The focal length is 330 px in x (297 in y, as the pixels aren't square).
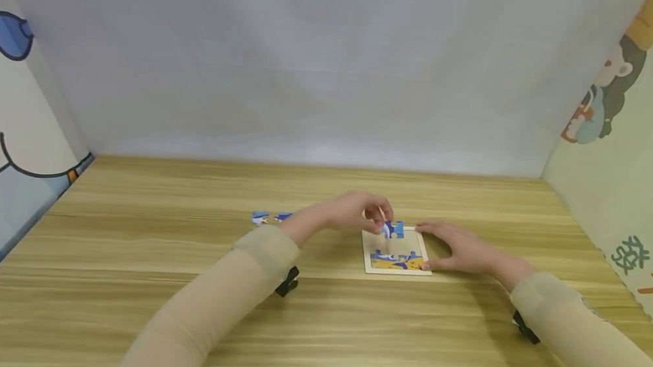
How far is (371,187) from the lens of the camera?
0.683 metres

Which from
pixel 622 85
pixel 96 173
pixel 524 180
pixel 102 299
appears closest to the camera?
pixel 102 299

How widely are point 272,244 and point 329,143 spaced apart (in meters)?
0.373

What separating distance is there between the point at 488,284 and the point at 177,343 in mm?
462

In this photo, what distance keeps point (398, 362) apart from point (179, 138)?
60.4 cm

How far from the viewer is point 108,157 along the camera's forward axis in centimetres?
72.1

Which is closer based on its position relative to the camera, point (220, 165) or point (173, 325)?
point (173, 325)

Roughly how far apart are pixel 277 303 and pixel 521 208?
522 mm

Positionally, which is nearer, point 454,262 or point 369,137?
point 454,262

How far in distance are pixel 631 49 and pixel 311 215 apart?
627mm

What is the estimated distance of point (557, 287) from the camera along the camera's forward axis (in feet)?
1.330

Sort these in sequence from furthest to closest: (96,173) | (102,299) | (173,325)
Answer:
(96,173) > (102,299) > (173,325)

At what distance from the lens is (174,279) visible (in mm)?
494

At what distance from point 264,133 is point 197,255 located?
30.7cm

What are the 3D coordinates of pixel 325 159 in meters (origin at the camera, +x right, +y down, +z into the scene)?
(-0.002, -0.059, 0.738)

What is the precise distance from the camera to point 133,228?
0.579 meters

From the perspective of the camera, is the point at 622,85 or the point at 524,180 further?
the point at 524,180

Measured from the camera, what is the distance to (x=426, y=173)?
0.724m

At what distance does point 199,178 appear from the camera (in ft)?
2.282

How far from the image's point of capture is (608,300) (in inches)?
20.42

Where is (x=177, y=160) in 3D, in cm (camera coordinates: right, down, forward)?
(-32.6, -5.7, 73.6)

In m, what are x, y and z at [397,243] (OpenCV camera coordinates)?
(0.126, 0.119, 0.590)

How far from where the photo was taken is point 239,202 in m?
0.650
